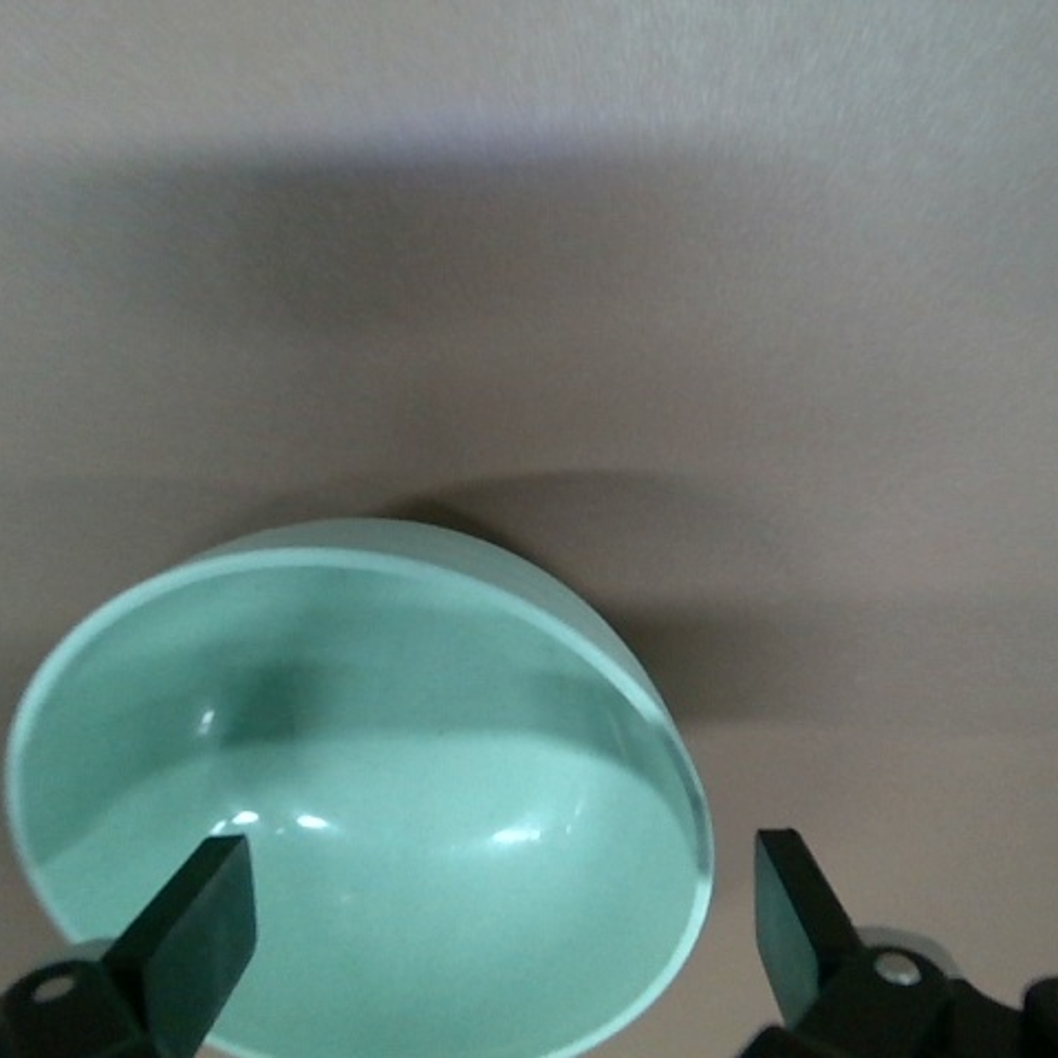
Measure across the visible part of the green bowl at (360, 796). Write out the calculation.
Actual size ≈ 13.6 cm
Edges: (3, 789), (702, 789)
Size in the image = 702 - 3 = 699 px
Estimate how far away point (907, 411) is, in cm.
17.7
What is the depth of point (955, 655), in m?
0.201
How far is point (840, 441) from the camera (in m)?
0.180
